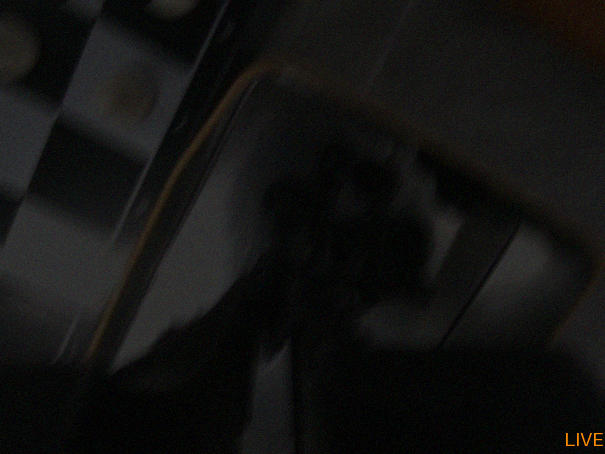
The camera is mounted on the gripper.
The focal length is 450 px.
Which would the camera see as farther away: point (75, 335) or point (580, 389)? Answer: point (75, 335)
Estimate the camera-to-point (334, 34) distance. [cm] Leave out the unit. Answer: 15.5
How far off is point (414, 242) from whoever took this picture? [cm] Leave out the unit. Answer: 15.9
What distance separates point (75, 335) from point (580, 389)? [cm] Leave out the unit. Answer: 16.8
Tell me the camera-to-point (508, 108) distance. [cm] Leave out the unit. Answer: 16.5
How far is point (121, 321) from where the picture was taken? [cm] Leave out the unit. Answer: 16.9
